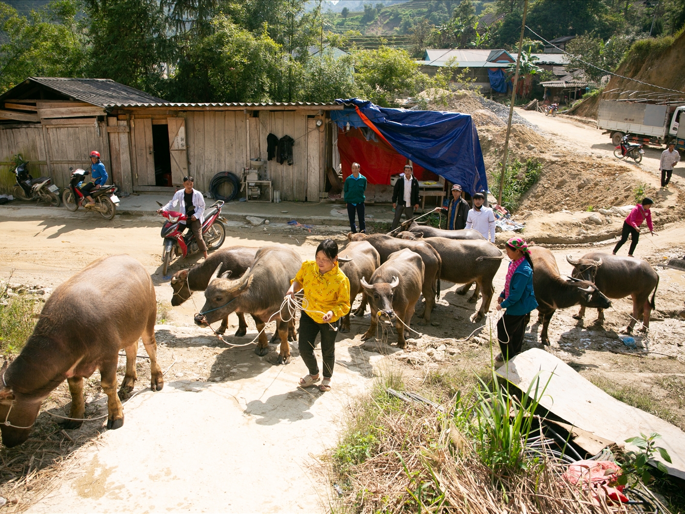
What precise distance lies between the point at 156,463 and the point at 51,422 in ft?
4.41

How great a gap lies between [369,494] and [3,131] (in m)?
17.5

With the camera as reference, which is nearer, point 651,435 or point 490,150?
point 651,435

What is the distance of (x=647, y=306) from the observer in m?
8.63

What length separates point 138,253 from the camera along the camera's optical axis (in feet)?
34.6

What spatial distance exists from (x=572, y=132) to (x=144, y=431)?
29.8 metres

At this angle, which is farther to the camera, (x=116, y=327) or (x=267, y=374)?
(x=267, y=374)

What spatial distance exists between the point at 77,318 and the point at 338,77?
1850 centimetres

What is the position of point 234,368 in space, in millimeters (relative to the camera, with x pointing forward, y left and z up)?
(5872, 1351, -1396)

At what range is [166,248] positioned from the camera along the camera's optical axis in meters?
9.44

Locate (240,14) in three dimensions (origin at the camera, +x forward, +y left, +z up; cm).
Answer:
(2157, 468, 1113)

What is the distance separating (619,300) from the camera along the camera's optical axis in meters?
10.0

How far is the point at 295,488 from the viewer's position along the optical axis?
3776 millimetres

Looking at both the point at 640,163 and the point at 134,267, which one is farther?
the point at 640,163

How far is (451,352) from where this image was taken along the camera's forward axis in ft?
22.9

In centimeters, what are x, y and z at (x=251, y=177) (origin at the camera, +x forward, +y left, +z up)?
(1458, 284, 246)

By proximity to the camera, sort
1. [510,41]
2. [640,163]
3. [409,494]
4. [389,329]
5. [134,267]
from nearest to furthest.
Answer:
[409,494]
[134,267]
[389,329]
[640,163]
[510,41]

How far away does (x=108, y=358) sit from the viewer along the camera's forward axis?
4.27 metres

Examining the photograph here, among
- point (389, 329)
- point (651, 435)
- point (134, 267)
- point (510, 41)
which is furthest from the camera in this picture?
point (510, 41)

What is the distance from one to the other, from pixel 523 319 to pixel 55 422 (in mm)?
5484

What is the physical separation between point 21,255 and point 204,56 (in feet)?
43.6

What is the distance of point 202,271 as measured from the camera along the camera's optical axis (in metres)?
7.51

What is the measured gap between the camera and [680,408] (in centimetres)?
560
